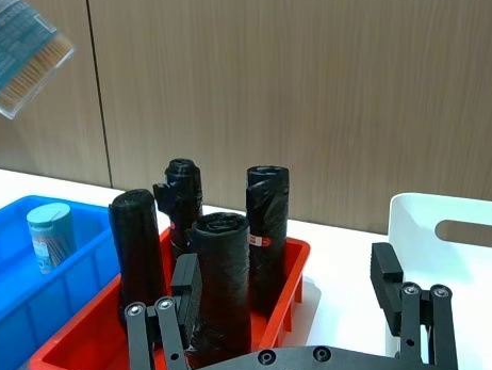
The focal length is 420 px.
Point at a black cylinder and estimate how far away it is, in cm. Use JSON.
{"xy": [267, 181], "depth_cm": 42.6}
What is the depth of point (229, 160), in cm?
66.5
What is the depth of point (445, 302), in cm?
13.6
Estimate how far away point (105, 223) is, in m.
0.536
